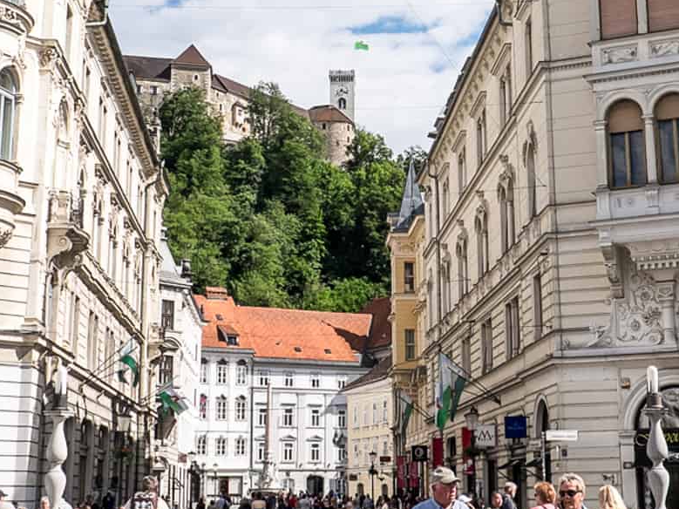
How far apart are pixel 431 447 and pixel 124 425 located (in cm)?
1235

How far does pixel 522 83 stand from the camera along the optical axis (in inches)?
1323

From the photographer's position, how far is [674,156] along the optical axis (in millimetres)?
28589

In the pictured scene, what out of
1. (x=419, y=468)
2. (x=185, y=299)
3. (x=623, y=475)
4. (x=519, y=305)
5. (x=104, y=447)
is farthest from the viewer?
(x=185, y=299)

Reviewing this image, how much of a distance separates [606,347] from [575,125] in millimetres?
5591

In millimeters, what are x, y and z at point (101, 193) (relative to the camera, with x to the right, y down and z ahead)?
(-8008, -2065, 40852)

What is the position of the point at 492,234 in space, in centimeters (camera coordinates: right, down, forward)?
(492, -65, 3887)

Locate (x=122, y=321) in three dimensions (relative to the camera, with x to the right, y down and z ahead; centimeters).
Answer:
(-853, 258, 4807)

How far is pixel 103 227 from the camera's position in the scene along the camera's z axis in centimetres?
4213

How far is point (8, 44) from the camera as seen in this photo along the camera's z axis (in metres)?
28.3

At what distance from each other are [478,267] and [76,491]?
15035 mm

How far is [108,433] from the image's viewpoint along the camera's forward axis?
4420cm

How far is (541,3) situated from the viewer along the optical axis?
3111 cm

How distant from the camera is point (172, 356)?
234 feet

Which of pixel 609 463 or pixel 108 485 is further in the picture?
pixel 108 485

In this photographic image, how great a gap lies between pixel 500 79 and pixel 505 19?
2.55 m

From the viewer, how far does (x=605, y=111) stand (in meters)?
29.1

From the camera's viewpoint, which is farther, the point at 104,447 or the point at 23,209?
the point at 104,447

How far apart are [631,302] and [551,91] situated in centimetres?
570

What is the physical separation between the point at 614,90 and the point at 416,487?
25.7 metres

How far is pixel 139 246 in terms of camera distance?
55.2 meters

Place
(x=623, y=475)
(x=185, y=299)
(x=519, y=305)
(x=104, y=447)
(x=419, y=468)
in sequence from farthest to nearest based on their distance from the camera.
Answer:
(x=185, y=299)
(x=419, y=468)
(x=104, y=447)
(x=519, y=305)
(x=623, y=475)
